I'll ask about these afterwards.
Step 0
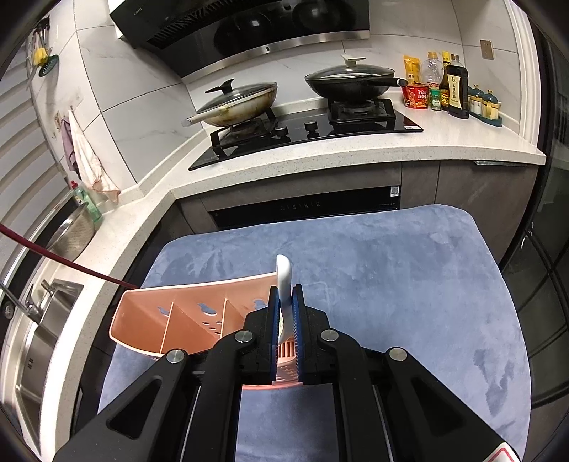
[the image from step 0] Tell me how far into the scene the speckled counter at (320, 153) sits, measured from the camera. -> about 50.8 centimetres
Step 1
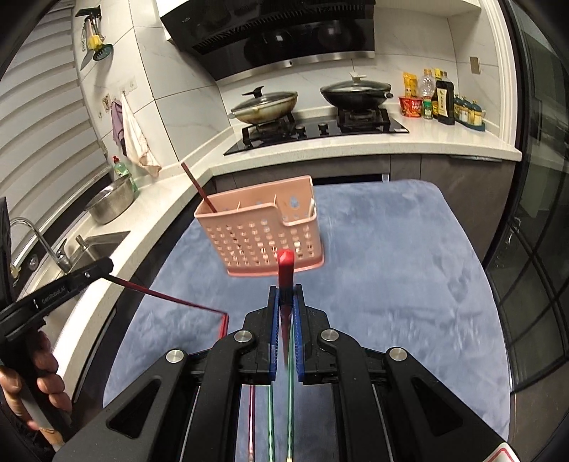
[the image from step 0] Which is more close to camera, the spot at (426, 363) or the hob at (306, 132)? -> the spot at (426, 363)
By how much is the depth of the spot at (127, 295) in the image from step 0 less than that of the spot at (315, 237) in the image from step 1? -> 15.6 centimetres
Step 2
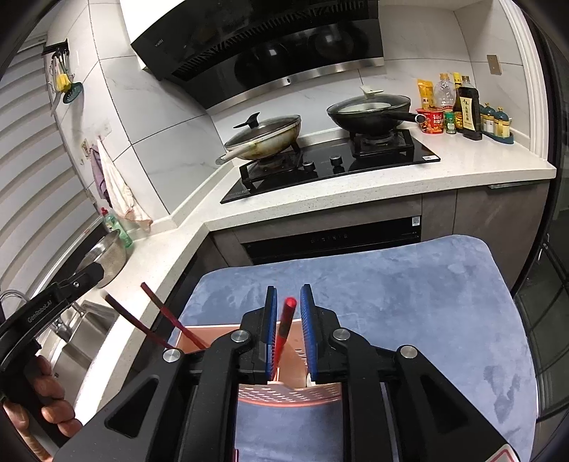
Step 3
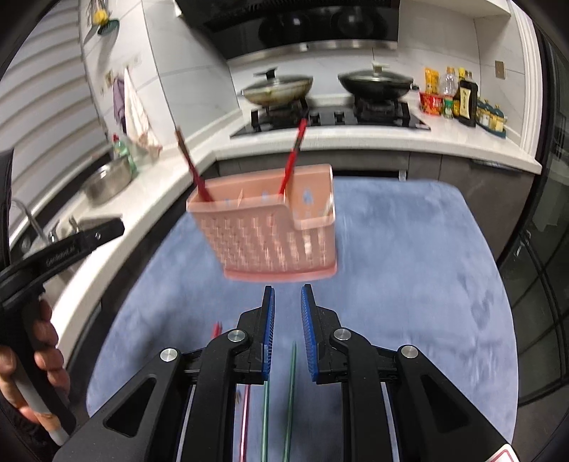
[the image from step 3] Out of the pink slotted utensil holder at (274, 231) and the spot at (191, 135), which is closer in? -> the pink slotted utensil holder at (274, 231)
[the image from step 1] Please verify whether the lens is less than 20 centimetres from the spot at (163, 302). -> no
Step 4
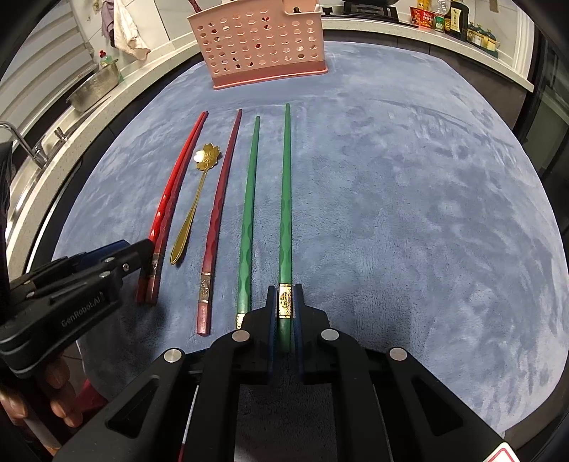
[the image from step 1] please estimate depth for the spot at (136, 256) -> about 47.6 centimetres
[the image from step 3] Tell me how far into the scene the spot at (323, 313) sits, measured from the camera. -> about 9.4 centimetres
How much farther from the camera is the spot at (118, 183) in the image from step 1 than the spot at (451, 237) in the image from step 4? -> 67.1 centimetres
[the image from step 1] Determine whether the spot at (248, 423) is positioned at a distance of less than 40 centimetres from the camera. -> yes
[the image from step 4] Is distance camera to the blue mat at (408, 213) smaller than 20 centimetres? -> yes
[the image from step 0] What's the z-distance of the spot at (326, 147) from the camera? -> about 52.8 centimetres
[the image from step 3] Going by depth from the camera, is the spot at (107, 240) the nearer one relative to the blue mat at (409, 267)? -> yes
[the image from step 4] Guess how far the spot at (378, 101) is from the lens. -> about 20.5 centimetres
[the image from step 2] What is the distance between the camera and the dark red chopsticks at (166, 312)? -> about 22.3 centimetres
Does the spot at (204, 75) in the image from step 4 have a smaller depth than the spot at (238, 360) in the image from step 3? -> no
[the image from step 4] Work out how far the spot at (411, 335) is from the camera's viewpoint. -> about 10.0 centimetres
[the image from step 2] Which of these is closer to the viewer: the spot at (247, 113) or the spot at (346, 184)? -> the spot at (346, 184)
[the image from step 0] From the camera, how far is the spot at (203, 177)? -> about 59.2 centimetres
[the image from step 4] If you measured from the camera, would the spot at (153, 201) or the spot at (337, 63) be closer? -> the spot at (153, 201)
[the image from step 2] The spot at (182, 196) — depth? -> about 80.0 centimetres
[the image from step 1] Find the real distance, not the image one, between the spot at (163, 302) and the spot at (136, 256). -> about 17.1 centimetres
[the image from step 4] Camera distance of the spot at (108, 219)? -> about 19.2 centimetres
